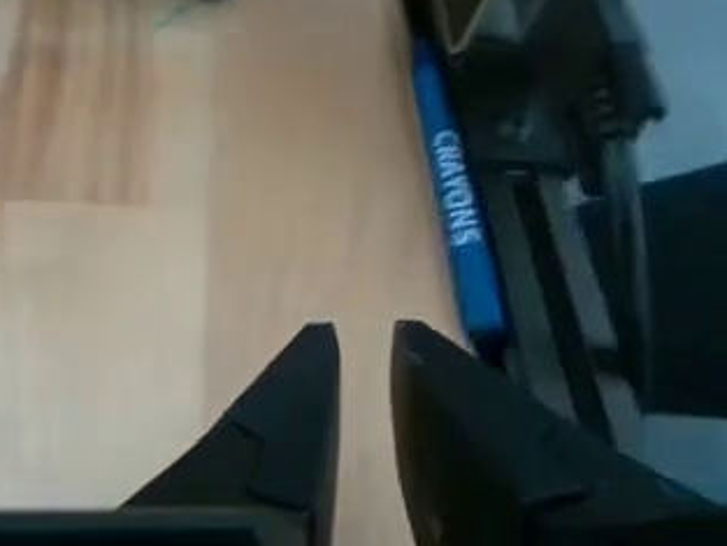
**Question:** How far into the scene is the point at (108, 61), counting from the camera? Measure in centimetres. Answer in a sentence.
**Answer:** Along the camera's viewing axis, the point at (108, 61) is 17.8 centimetres out.

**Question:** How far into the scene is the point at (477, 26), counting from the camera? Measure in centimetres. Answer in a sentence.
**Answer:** Along the camera's viewing axis, the point at (477, 26) is 16.4 centimetres out.

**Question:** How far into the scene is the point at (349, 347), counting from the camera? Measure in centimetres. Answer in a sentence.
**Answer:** Along the camera's viewing axis, the point at (349, 347) is 14.9 centimetres out.

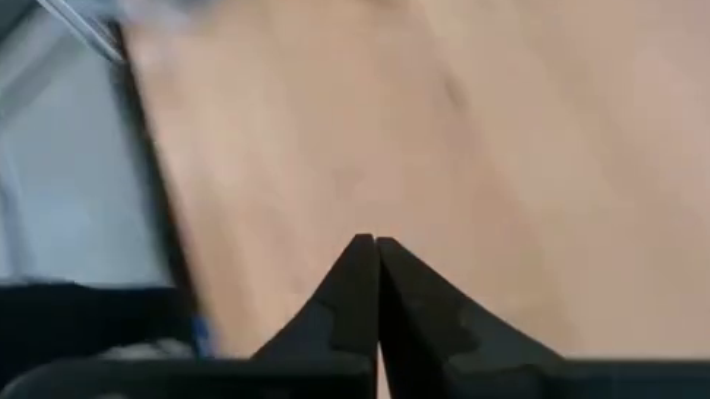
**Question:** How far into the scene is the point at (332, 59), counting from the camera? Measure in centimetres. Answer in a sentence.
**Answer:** Along the camera's viewing axis, the point at (332, 59) is 30.4 centimetres out.

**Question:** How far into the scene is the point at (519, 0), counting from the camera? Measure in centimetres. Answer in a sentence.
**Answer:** Along the camera's viewing axis, the point at (519, 0) is 25.2 centimetres out.

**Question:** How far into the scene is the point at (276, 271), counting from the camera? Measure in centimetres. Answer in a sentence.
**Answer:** Along the camera's viewing axis, the point at (276, 271) is 32.1 centimetres out.

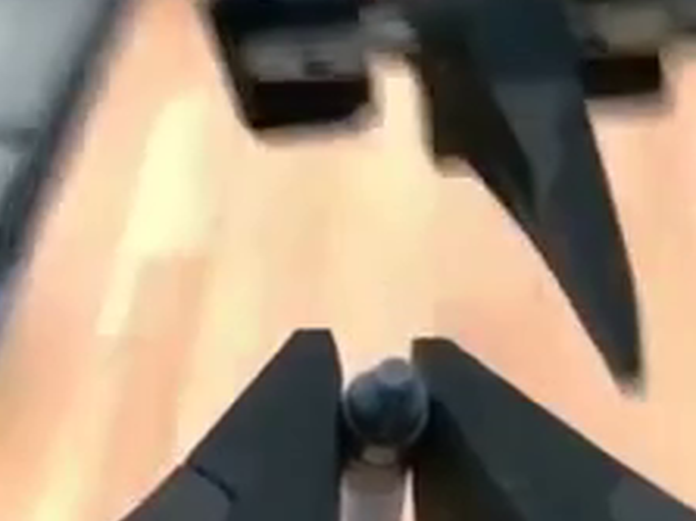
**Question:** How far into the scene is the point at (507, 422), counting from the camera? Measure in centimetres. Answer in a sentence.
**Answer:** Along the camera's viewing axis, the point at (507, 422) is 8.5 centimetres out.

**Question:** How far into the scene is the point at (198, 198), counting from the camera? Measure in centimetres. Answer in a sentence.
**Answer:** Along the camera's viewing axis, the point at (198, 198) is 46.5 centimetres out.

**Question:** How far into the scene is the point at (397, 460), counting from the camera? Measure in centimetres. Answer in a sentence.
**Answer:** Along the camera's viewing axis, the point at (397, 460) is 9.9 centimetres out.

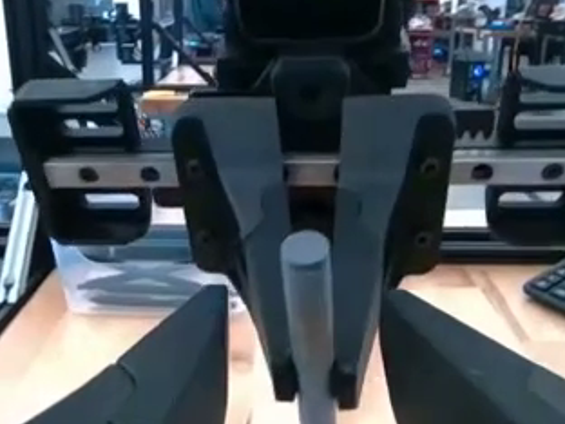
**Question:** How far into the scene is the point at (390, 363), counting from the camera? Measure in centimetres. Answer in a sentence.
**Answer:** Along the camera's viewing axis, the point at (390, 363) is 10.3 centimetres out.

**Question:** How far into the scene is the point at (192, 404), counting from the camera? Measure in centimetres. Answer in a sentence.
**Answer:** Along the camera's viewing axis, the point at (192, 404) is 6.4 centimetres out.

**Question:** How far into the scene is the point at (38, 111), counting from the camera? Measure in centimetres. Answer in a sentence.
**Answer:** Along the camera's viewing axis, the point at (38, 111) is 18.2 centimetres out.

